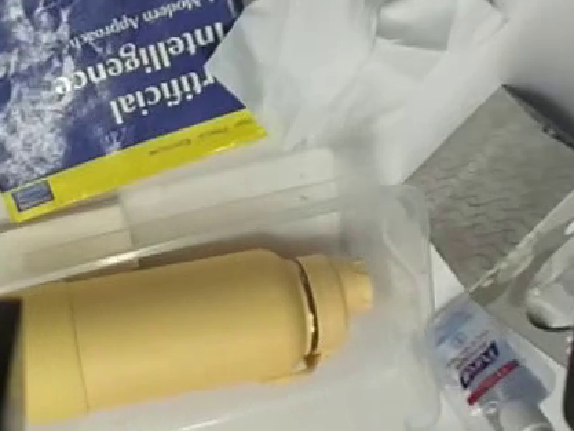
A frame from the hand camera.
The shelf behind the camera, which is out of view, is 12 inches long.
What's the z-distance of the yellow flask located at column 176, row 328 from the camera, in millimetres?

681 mm

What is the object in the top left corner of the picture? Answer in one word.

Book

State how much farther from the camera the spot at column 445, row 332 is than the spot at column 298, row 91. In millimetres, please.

135 mm

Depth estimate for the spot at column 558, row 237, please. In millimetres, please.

680 mm

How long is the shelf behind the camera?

The shelf behind the camera is 12 inches long.

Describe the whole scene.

A yellow bottle lies on its side in a clear plastic container on a white surface. A blue and yellow book about artificial intelligence sits upside down above it, next to some crumpled white material. On the right are a grey textured item and a small clear bottle of Purell with a white cap.

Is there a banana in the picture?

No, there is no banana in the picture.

